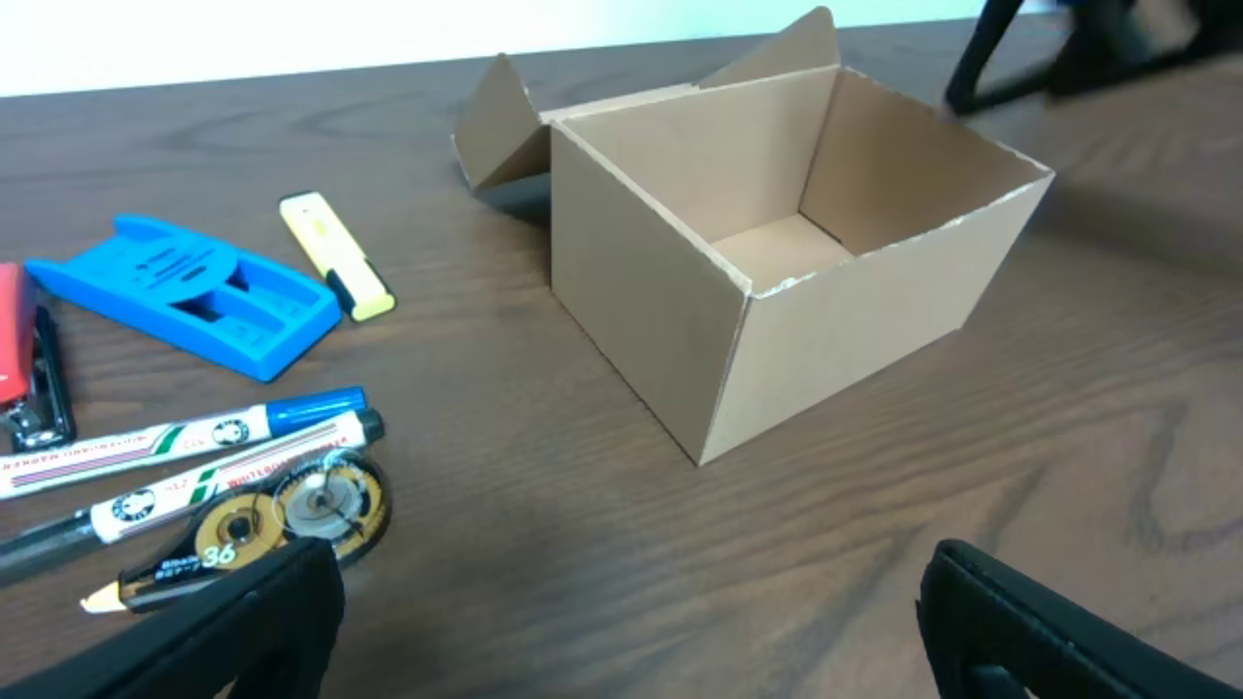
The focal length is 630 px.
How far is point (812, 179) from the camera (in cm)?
41.1
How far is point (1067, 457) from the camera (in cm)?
29.7
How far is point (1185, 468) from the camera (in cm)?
29.8
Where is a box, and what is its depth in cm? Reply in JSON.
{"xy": [791, 216], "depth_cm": 42.9}
